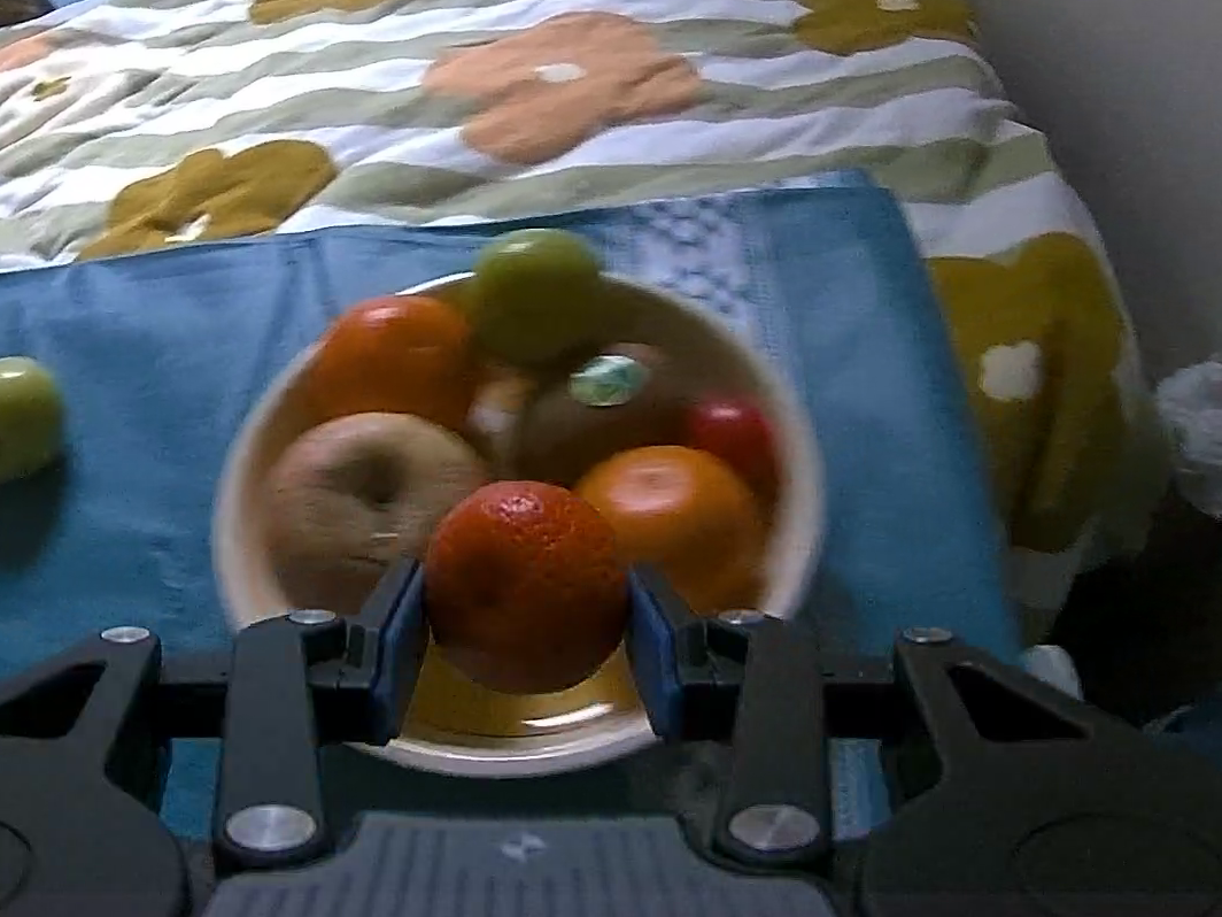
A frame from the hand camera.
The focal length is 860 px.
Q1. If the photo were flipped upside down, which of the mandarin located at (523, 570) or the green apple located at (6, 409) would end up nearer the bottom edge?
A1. The green apple

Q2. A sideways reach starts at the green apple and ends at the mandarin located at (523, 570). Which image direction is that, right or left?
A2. Right

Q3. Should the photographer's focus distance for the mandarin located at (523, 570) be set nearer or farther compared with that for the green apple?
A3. Nearer

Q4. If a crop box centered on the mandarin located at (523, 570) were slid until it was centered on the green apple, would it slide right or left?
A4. Left

